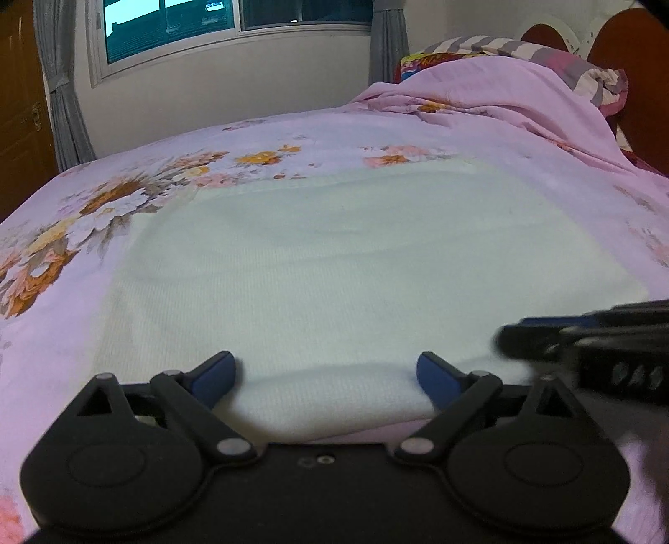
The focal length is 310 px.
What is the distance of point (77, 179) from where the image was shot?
60.6cm

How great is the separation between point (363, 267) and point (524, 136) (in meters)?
0.554

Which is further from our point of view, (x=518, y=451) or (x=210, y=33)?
(x=210, y=33)

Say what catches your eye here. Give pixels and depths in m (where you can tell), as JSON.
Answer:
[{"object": "window", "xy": [208, 29]}, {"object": "heaped pink blanket", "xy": [501, 92], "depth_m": 0.508}, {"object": "pale green knitted cloth", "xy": [334, 260], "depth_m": 0.203}, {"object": "pink floral bedspread", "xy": [292, 138], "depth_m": 0.523}]

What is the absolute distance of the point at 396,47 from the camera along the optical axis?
4.117ft

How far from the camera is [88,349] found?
148mm

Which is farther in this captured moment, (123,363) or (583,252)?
(583,252)

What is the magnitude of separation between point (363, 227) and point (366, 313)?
9.3 cm

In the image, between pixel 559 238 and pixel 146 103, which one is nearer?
pixel 559 238

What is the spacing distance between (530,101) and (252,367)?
725 millimetres

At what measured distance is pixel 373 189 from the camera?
29.5 cm

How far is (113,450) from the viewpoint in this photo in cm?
4.8

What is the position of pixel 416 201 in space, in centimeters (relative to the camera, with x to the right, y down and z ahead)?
(8.1, -7.4, 26.8)

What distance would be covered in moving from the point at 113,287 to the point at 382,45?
5.543ft

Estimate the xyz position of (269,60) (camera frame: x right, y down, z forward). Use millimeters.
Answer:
(-297, -1146, 1283)

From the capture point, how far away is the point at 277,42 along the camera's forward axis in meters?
1.232

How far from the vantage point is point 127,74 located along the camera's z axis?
1.094 metres

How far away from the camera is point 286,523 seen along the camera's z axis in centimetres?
3.9
